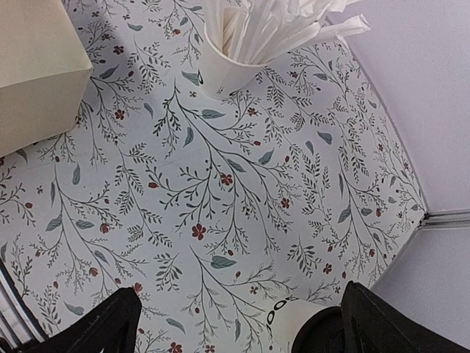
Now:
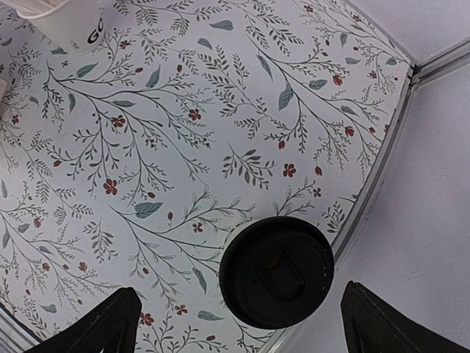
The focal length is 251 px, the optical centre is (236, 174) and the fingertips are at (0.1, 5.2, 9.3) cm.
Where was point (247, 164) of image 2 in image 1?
[305, 255]
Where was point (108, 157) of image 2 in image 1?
[206, 205]
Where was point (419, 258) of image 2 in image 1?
out of view
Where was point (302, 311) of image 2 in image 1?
out of view
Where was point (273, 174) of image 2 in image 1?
[317, 268]
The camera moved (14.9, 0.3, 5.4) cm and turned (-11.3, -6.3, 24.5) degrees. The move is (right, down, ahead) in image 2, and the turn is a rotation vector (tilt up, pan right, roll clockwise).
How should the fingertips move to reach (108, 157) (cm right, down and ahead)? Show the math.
In image 1: (206, 205)
Lens distortion: too large to triangulate
Depth ≈ 26.0 cm
Right of the camera ≈ -14.6 cm
Down from the camera ≈ -2.0 cm
From the fingertips = (right, down, depth) - fingertips = (-14.6, -2.0, 26.0) - (0.1, 5.2, 9.3) = (-14.7, -7.2, 16.7) cm
Between the fingers? no
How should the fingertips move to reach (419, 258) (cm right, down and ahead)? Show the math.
In image 1: out of view, so can't triangulate
Depth ≈ 21.5 cm
Right of the camera ≈ 20.3 cm
Down from the camera ≈ 9.3 cm
From the fingertips = (right, down, depth) - fingertips = (20.3, 9.3, 21.5) - (0.1, 5.2, 9.3) = (20.2, 4.1, 12.2) cm
Between the fingers? no
